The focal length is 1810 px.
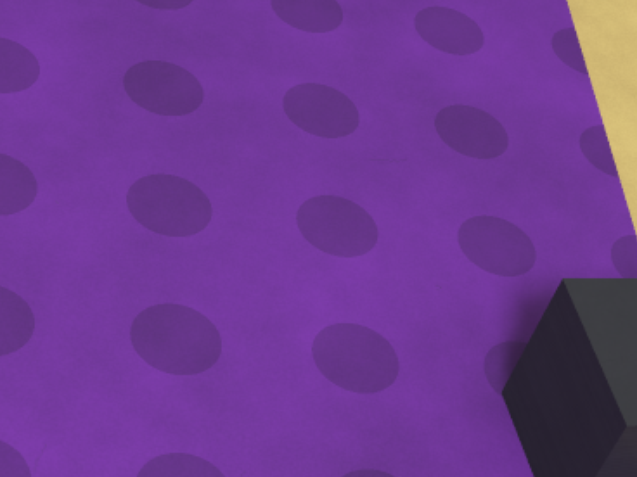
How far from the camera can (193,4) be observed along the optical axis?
57.7cm

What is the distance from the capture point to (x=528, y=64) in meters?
0.603

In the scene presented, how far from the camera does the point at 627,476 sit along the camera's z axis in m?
0.452

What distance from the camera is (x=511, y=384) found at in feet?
1.609

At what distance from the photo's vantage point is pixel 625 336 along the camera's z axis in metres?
0.455

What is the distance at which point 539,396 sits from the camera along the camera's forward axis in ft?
1.560

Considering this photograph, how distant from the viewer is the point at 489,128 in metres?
0.574
